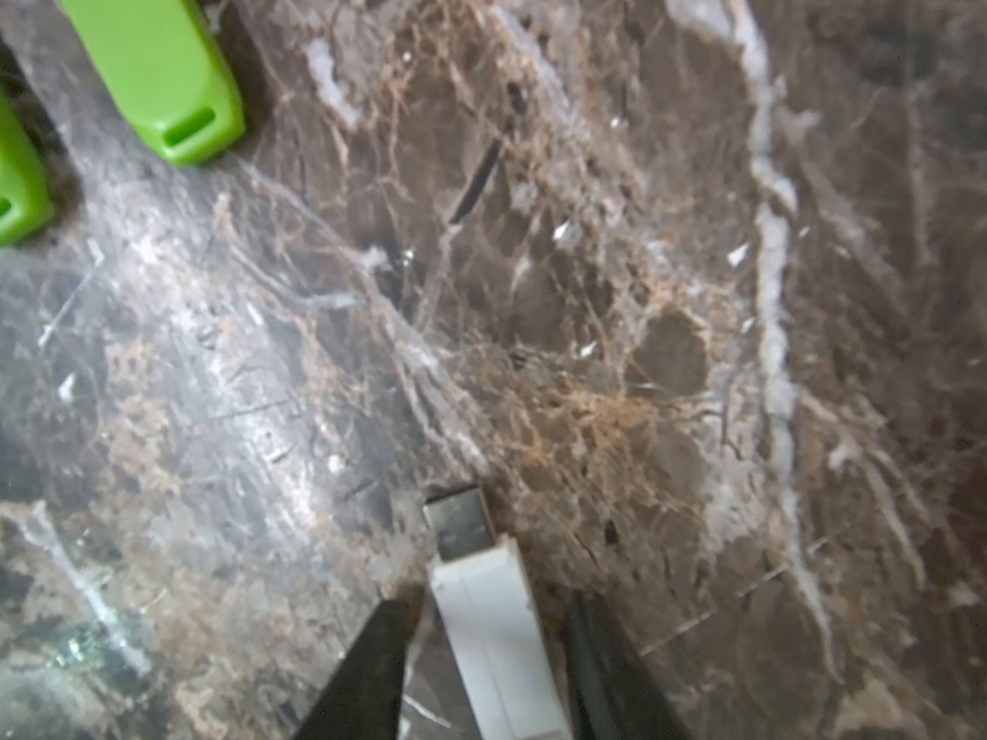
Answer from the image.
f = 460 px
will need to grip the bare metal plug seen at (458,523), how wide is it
~1.2 cm

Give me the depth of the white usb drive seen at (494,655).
~9.1 cm

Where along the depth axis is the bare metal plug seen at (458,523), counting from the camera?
~9.4 cm

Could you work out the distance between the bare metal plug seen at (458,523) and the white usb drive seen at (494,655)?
~2.5 cm

